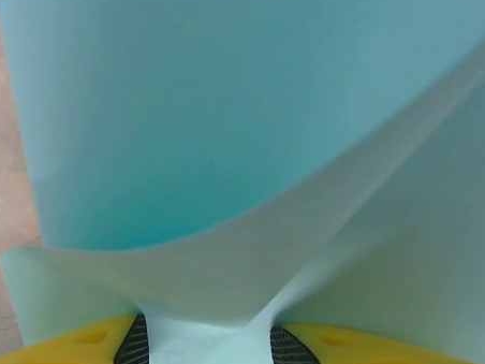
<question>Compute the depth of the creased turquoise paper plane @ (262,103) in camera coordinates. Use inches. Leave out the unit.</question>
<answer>2.4</answer>
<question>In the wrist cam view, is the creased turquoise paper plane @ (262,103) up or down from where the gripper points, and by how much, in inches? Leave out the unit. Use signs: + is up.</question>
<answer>2.1</answer>
